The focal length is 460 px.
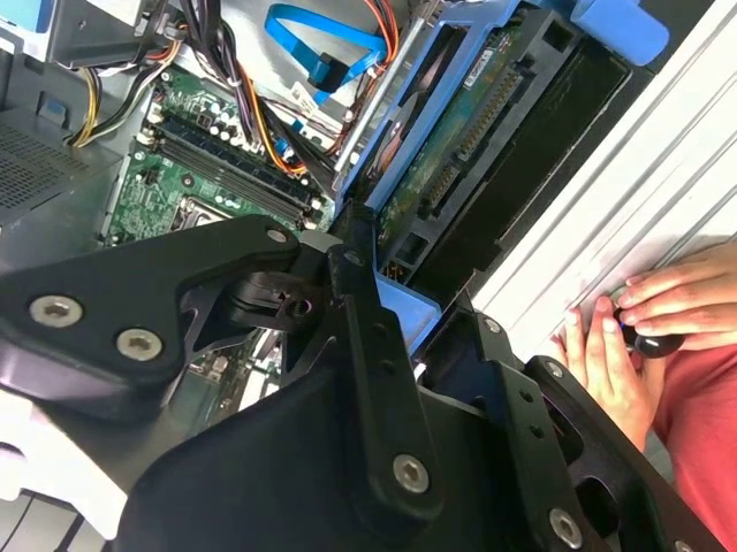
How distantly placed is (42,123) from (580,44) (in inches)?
16.94

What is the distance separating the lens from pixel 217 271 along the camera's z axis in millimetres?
93

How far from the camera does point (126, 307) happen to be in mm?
73

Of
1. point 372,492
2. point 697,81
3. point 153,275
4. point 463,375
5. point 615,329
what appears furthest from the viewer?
point 615,329

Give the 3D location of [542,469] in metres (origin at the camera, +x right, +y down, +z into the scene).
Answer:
(0.030, 0.034, 0.078)

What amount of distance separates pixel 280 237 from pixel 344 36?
19.8 centimetres

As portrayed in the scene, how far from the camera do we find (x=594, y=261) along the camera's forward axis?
0.453 metres

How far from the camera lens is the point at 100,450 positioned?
0.063m

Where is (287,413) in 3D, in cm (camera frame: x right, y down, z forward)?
(-1.3, 2.3, 7.5)

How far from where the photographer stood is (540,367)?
4.75 inches

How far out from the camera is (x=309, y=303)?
113 millimetres

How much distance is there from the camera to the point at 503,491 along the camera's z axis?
0.251 ft

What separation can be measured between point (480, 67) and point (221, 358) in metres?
0.413

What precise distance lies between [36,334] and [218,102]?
34.2 cm

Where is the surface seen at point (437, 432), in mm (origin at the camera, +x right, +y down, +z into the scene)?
(13, 30, 85)

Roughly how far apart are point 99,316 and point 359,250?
70 mm

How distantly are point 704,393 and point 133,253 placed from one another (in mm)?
725

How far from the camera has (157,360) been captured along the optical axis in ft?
0.221

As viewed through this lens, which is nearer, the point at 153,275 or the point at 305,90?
the point at 153,275

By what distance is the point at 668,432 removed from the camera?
67.5cm

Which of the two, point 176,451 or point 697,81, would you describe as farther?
point 697,81

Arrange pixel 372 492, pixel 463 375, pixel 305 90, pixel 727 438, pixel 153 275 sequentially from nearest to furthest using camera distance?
pixel 372 492 → pixel 153 275 → pixel 463 375 → pixel 305 90 → pixel 727 438

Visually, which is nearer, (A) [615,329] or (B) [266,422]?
(B) [266,422]
